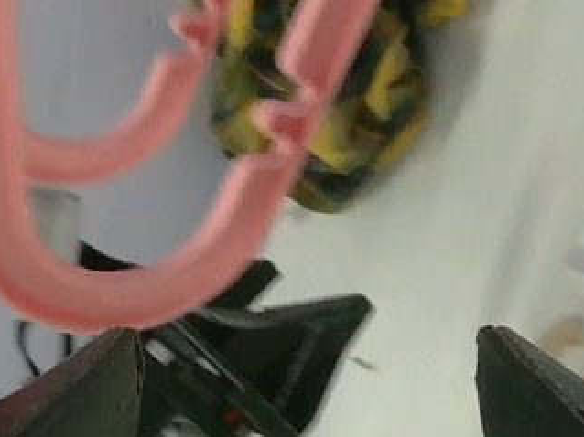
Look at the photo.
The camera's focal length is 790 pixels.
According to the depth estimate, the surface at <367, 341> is 64.6 cm from the camera.
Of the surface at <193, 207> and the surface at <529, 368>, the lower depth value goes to the surface at <529, 368>.
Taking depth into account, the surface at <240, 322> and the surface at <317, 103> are 17.1 cm apart.
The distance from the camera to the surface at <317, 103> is 19.4 cm.
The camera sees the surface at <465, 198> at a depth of 58.9 cm.
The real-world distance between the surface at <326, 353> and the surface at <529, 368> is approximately 27.0 cm.
